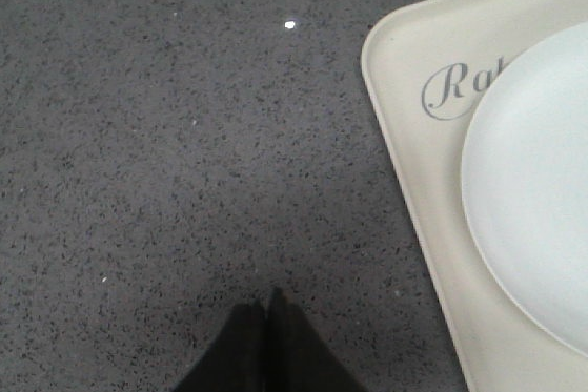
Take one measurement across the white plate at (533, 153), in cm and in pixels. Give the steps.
Real size ≈ 15.1 cm
Edges: (533, 46), (533, 320)
Size in the image = 320 - 46 = 274 px
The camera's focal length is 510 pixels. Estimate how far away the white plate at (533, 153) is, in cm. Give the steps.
Distance from the camera = focal length · real size / size in the image = 510 · 15.1 / 274 = 28.1 cm
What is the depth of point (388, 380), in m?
0.27
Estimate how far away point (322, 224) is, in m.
0.29
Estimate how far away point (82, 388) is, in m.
0.29
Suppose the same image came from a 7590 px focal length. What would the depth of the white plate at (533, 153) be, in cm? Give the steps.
Distance from the camera = focal length · real size / size in the image = 7590 · 15.1 / 274 = 418.3 cm
